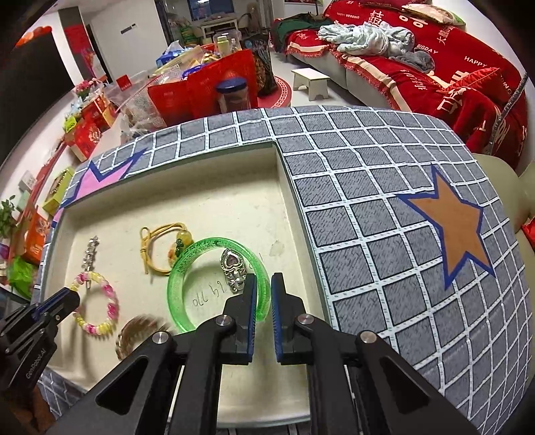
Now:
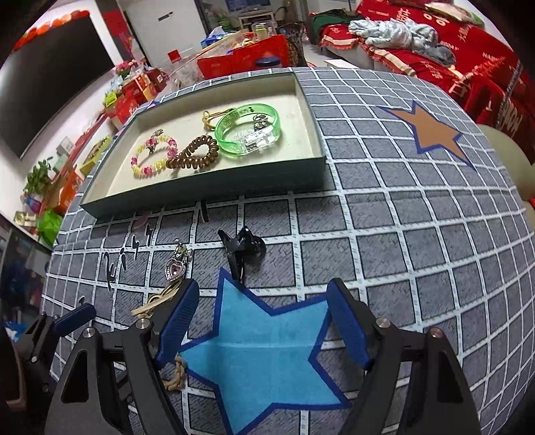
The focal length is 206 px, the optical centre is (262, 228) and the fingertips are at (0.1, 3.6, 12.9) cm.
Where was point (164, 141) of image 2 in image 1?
[97, 282]
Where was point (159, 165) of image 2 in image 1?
[103, 328]
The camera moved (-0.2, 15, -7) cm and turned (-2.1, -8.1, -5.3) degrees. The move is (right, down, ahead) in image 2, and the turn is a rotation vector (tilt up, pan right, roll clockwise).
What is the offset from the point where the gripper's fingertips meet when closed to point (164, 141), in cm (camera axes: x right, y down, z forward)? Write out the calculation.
Same point in image 1: (97, 282)
Lens distortion: too large to triangulate
Depth by eye: about 23.8 cm
Right of the camera: about -13.3 cm
Down from the camera: about -11.9 cm
From the fingertips = (right, down, depth) - fingertips = (-13.3, -11.9, 23.8) - (0.1, 3.6, 12.9) = (-13.4, -15.5, 10.9) cm
Between the fingers? no
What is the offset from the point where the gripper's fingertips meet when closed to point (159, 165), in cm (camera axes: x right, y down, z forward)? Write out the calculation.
Same point in image 1: (103, 328)
Lens distortion: too large to triangulate
Depth by eye: about 22.1 cm
Right of the camera: about -12.4 cm
Down from the camera: about -7.8 cm
From the fingertips = (right, down, depth) - fingertips = (-12.4, -7.8, 22.1) - (0.1, 3.6, 12.9) = (-12.5, -11.4, 9.2) cm
Between the fingers? no
